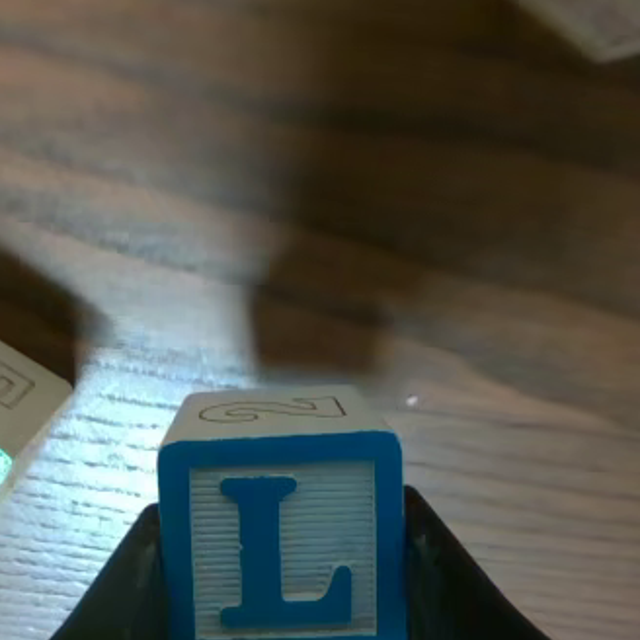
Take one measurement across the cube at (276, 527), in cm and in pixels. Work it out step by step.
Real span: about 3.1 cm
Opposite edges: (163, 533), (403, 522)
Span in the image = sqrt((403 - 163)^2 + (533 - 522)^2) = 240 px
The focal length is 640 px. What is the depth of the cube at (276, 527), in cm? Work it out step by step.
Distance = focal length * real span / span in the image = 640 * 3.1 / 240 = 8.3 cm
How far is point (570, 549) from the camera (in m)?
0.137
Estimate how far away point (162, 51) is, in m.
0.114
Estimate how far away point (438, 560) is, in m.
0.071
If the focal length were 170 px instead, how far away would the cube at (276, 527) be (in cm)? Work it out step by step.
Distance = focal length * real span / span in the image = 170 * 3.1 / 240 = 2.2 cm
